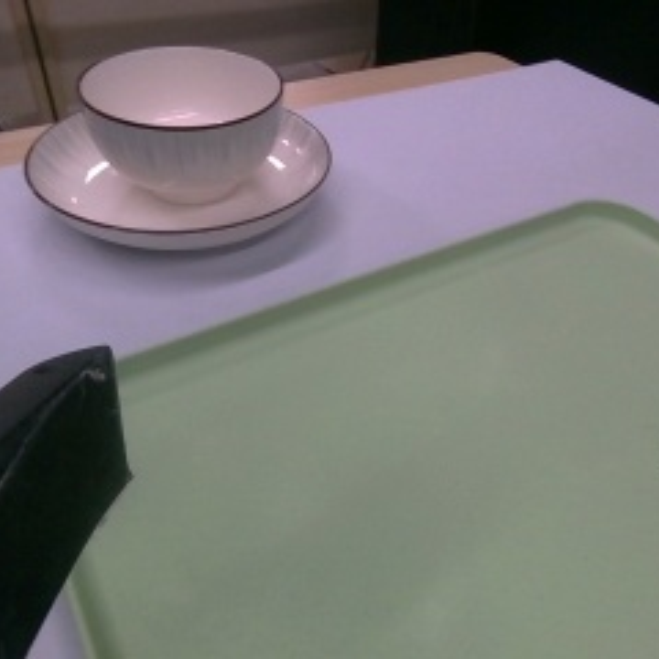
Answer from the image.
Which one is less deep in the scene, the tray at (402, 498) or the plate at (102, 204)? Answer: The tray
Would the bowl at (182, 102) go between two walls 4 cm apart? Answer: No
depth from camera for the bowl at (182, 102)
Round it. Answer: About 38 cm
